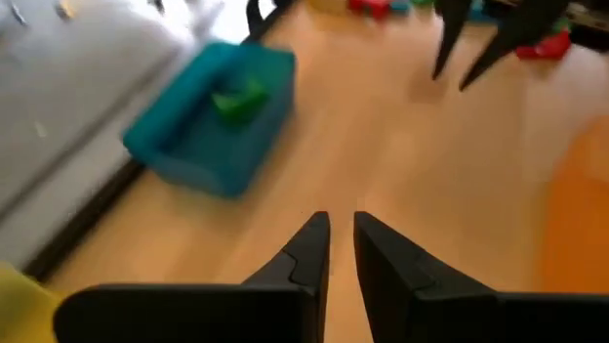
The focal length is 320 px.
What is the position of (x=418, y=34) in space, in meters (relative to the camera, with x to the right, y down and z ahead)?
(0.174, -0.209, 0.482)

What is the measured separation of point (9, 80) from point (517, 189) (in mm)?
2713

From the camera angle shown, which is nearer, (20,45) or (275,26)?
(275,26)

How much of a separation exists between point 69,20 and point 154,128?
2.83 m

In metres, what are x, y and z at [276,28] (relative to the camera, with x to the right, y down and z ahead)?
(-0.045, -0.231, 0.512)

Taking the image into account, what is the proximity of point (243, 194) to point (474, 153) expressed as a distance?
255mm

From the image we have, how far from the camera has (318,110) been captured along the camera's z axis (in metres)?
0.40

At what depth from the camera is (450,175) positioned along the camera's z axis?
0.33 m

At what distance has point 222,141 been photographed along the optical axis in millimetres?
375

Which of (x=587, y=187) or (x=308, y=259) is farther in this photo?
(x=587, y=187)

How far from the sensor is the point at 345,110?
395mm

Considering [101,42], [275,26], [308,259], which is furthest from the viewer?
[101,42]

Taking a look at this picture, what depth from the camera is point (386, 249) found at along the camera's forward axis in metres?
0.07

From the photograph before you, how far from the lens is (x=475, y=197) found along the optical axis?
31.3 cm

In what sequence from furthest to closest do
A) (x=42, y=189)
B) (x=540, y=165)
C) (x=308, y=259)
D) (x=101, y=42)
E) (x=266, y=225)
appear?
(x=101, y=42) → (x=42, y=189) → (x=540, y=165) → (x=266, y=225) → (x=308, y=259)

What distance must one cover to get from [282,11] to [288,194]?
0.36 meters

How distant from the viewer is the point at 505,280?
0.26m

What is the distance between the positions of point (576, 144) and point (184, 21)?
2526mm

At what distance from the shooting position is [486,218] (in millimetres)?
299

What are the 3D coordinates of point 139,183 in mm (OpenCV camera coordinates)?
(-183, 13, 348)

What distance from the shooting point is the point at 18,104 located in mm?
1831

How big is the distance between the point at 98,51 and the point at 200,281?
2.42 metres

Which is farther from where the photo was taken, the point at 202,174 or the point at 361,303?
the point at 202,174
